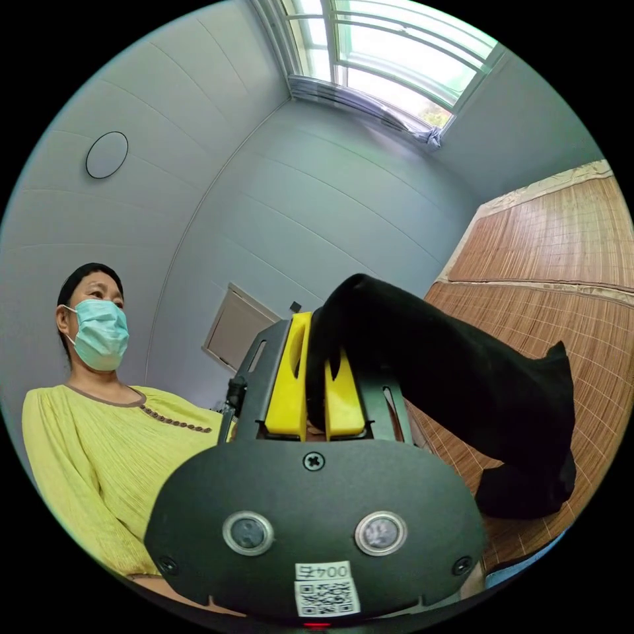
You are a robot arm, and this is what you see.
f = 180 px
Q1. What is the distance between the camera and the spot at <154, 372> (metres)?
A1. Close to 2.690 m.

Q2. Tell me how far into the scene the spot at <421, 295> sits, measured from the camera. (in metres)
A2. Close to 2.030 m.

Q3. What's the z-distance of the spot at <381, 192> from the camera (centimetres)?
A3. Approximately 184.0 cm.

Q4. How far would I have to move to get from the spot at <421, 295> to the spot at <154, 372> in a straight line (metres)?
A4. The distance is about 4.660 m.

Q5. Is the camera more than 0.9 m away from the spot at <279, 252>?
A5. Yep.

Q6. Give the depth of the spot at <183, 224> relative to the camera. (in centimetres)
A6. It's roughly 202.3 cm from the lens.

